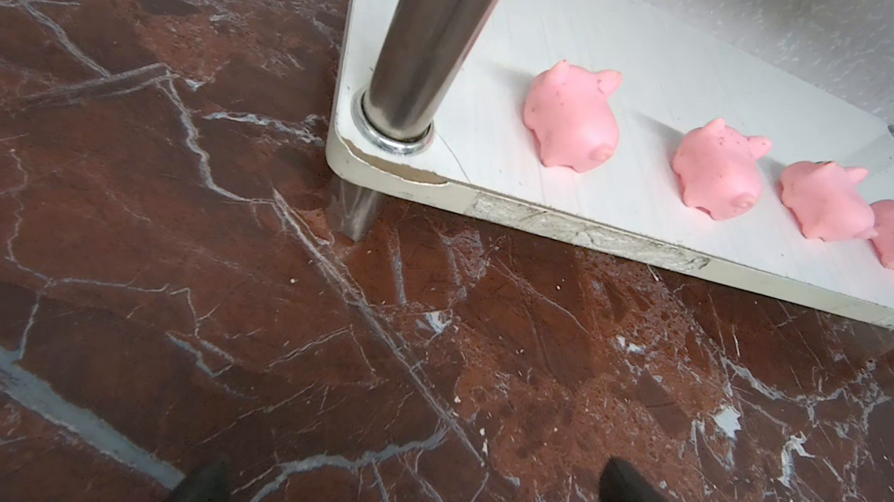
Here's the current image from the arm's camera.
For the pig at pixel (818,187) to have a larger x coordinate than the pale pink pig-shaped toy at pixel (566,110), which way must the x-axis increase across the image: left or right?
Right.
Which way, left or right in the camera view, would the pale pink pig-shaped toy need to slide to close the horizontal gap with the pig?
Right.
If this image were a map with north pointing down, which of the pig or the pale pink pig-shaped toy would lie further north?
The pig.
